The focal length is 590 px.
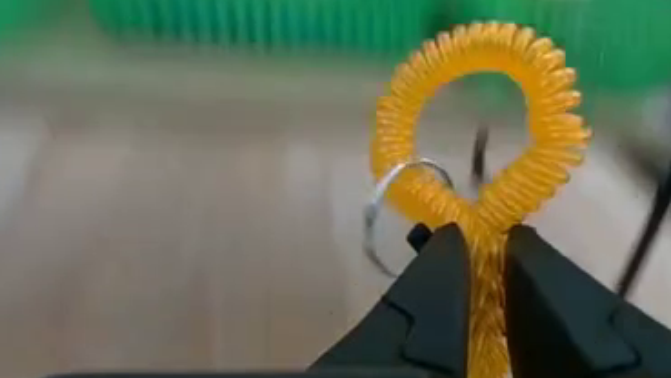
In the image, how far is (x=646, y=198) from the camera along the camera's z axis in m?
0.482

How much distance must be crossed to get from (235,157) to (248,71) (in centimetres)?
24.4

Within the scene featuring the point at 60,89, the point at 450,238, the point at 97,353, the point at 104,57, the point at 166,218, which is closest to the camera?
the point at 450,238

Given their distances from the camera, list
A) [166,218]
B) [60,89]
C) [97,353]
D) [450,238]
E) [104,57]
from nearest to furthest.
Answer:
[450,238]
[60,89]
[104,57]
[97,353]
[166,218]

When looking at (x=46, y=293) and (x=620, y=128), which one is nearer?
(x=620, y=128)

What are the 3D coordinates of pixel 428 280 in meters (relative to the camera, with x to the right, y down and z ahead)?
(0.013, 0.012, 0.080)

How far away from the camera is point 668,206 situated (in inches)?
10.62

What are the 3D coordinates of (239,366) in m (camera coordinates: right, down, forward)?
(-0.045, 0.085, 0.298)

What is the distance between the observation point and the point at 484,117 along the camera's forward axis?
0.236 meters

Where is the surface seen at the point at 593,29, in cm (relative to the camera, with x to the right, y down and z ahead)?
(10.7, -6.6, 22.6)

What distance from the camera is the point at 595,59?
23.5 cm

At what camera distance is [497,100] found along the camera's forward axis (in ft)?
0.772

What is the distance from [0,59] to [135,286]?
0.160 m

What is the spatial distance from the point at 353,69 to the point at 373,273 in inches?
6.31

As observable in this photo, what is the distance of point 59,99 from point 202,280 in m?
0.167

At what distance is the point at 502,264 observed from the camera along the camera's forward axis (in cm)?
9.3

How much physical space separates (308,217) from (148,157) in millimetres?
133

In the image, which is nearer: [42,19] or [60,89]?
[60,89]

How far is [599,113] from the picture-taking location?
0.240 metres

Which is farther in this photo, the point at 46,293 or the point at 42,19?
the point at 46,293

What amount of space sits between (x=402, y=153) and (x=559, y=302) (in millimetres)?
54

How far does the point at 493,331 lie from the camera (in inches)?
3.77

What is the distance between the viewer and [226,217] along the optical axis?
1.309 ft
